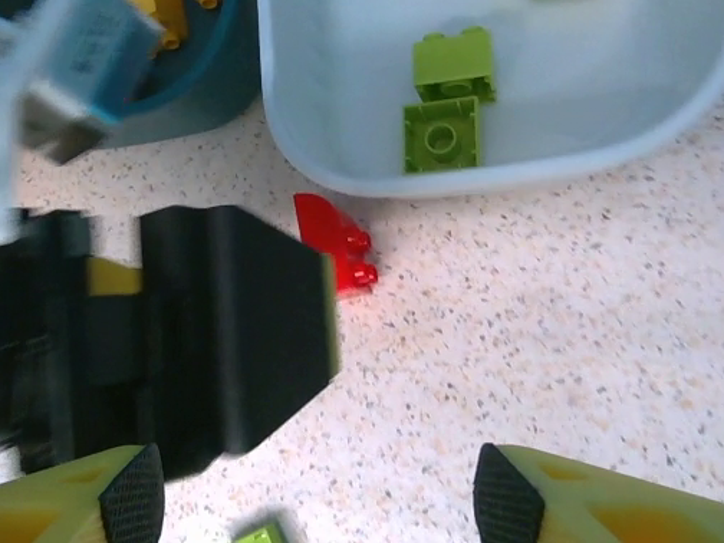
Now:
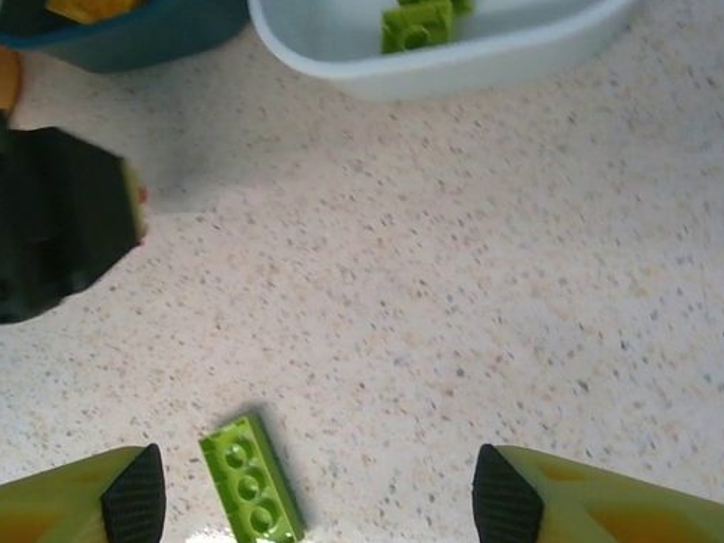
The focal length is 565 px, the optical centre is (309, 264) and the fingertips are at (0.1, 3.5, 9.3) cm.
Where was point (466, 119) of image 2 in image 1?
[491, 212]
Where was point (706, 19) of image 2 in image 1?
out of view
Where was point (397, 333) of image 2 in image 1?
[424, 439]
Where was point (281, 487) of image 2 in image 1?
out of view
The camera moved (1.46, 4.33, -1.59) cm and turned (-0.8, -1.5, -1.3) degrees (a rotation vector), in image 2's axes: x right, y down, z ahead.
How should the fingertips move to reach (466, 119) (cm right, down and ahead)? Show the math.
Same point in image 1: (491, 212)
Lens distortion: small
With the camera's turn undone = (491, 212) rotated by (0.8, 1.5, 1.3) degrees = (509, 208)
Disparity in y = 208 − 119 = 89 px
Pixels from centre = 208 − 264 = -56 px
Depth = (focal length × move down − pixels from centre × move ahead) ÷ disparity = (565 × 4.33 − (-56) × (-1.59)) ÷ 89 = (2446.45 − 89.04) ÷ 89 = 2357.41 ÷ 89 = 26.5 cm
Right of the camera = (x − centre x) × depth ÷ focal length = (466 − 309) × 26.5 ÷ 565 = 7.4 cm
Down from the camera = (y − centre y) × depth ÷ focal length = (119 − 264) × 26.5 ÷ 565 = -6.8 cm
From the fingertips = (right, down, depth) − fingertips = (7.4, -6.8, 26.5) − (0.1, 3.5, 9.3) = (7.3, -10.3, 17.2) cm
Between the fingers? no
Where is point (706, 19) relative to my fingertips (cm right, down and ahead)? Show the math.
Same point in image 1: out of view, so can't triangulate
Estimated depth ≈ 22.9 cm
Right of the camera ≈ 16.3 cm
Down from the camera ≈ -10.1 cm
From the fingertips = (right, down, depth) − fingertips = (16.3, -10.1, 22.9) − (0.1, 3.5, 9.3) = (16.2, -13.6, 13.6) cm
Between the fingers? no
